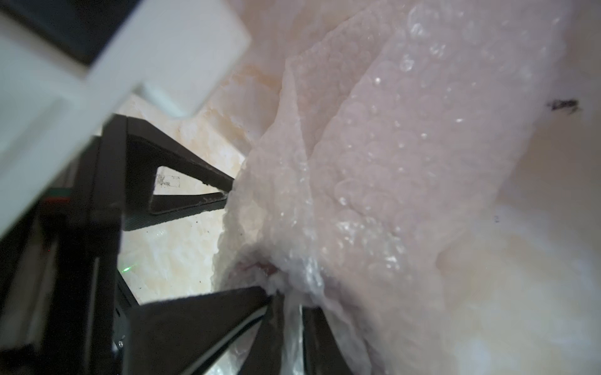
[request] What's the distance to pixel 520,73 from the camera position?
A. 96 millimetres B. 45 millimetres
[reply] A. 96 millimetres
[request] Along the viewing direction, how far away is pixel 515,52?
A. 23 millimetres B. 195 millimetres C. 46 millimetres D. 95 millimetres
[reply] D. 95 millimetres
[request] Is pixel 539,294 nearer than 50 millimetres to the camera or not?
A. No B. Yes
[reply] A. No
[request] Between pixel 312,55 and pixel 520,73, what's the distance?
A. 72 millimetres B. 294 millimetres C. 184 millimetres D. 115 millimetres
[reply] D. 115 millimetres
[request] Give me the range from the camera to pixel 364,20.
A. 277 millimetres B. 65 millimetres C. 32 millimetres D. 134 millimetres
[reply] D. 134 millimetres
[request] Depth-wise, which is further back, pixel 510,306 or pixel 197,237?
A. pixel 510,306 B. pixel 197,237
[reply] B. pixel 197,237
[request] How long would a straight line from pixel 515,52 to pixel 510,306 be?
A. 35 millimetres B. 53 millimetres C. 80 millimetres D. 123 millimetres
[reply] D. 123 millimetres
